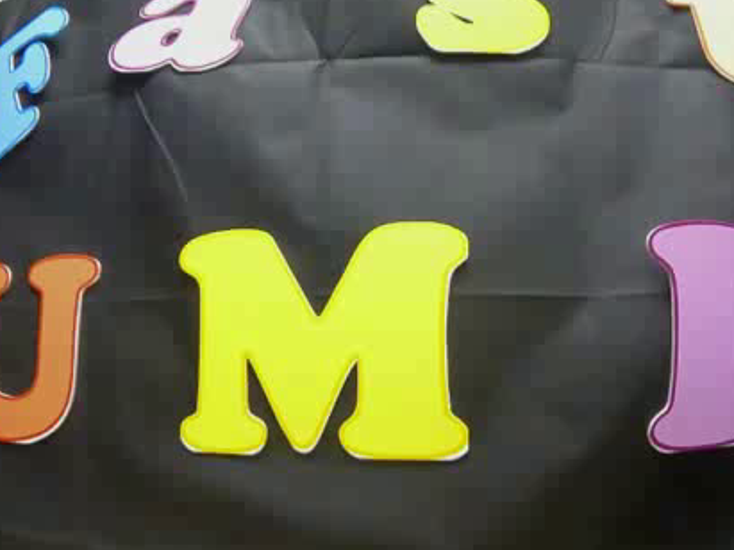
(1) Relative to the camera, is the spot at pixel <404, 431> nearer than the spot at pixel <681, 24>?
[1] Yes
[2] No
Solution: 1
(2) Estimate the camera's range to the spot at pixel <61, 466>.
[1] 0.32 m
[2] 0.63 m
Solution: 2
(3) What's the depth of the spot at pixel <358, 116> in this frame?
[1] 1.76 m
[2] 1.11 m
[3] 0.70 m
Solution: 3
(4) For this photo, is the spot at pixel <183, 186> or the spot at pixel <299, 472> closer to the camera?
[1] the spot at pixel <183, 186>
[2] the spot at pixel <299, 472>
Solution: 2
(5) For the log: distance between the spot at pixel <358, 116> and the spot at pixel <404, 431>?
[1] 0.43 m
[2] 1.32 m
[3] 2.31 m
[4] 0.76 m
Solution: 1
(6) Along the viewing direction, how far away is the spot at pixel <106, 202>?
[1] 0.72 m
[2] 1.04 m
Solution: 1
